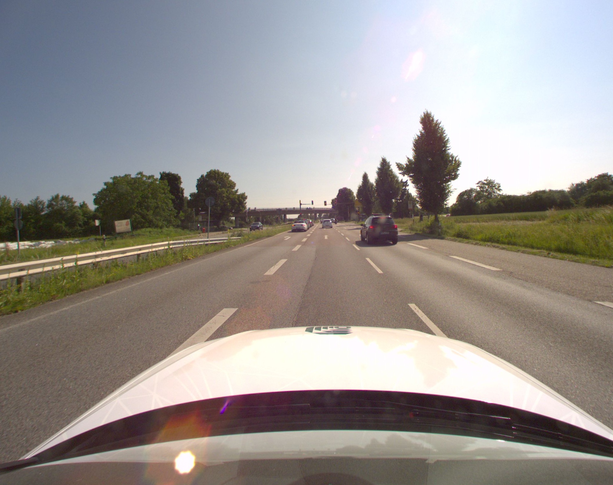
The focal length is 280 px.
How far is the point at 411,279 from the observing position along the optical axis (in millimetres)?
6850

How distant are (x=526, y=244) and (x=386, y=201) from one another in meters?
33.0

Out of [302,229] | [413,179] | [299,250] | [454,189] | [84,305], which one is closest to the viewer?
[84,305]

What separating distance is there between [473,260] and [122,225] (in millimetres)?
39968

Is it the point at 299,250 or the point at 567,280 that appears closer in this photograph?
the point at 567,280

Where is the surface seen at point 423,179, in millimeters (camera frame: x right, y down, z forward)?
(11154, -5919, 25455)

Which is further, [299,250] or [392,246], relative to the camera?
[392,246]

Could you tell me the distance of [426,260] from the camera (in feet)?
32.1

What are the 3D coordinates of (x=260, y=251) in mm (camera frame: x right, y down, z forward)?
(-2246, 416, 14184)

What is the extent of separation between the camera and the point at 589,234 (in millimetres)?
11142

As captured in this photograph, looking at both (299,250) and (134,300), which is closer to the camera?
(134,300)

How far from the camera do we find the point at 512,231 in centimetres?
1515

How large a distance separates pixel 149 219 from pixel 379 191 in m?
36.3

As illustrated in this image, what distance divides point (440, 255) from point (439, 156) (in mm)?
17631

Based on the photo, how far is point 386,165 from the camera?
147ft

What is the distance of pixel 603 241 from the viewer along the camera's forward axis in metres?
10.1

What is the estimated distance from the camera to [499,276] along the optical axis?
6977mm

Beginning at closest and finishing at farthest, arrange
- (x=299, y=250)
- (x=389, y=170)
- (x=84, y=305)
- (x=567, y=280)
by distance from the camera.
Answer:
(x=84, y=305) < (x=567, y=280) < (x=299, y=250) < (x=389, y=170)

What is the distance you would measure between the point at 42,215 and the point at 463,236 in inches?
3791

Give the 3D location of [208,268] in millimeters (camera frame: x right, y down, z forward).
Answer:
(-3178, 806, 9565)

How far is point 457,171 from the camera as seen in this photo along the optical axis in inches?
927

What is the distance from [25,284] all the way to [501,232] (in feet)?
67.4

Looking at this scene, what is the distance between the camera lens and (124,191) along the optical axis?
43054 mm
